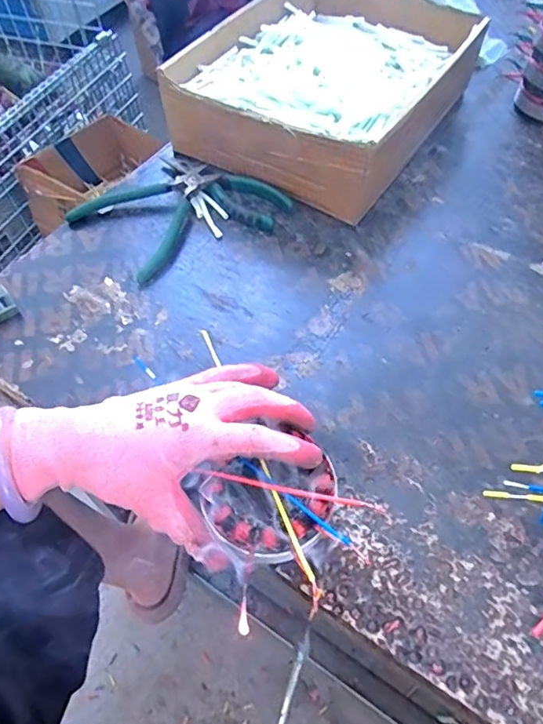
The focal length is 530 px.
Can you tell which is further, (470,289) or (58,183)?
(58,183)

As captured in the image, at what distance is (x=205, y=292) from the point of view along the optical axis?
1.540 feet

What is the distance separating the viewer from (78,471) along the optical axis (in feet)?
0.98

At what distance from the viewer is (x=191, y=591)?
85.9 cm

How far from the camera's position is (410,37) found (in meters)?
0.64

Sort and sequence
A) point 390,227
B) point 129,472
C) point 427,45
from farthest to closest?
point 427,45 → point 390,227 → point 129,472

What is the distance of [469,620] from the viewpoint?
1.052 ft

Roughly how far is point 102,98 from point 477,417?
118.0 cm

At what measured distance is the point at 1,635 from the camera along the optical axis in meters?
0.43

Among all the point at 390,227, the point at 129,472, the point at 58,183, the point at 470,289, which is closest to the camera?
the point at 129,472

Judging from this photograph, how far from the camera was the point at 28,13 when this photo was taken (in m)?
1.24

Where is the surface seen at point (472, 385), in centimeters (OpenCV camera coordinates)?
(16.0, 1.8, 41.9)

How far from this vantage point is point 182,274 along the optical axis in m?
0.48

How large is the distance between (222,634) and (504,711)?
61.2 centimetres

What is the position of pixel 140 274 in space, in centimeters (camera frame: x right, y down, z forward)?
(-12.1, -8.0, 48.0)

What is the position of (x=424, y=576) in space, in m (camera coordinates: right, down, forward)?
(0.096, 0.135, 0.336)

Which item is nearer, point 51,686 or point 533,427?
point 533,427

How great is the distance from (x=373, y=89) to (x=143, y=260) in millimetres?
308

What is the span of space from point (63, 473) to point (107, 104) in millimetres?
1187

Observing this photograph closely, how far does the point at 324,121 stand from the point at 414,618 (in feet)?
1.37

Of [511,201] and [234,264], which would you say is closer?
[234,264]

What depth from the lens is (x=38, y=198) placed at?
1.04 metres

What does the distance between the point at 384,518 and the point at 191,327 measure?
216 millimetres
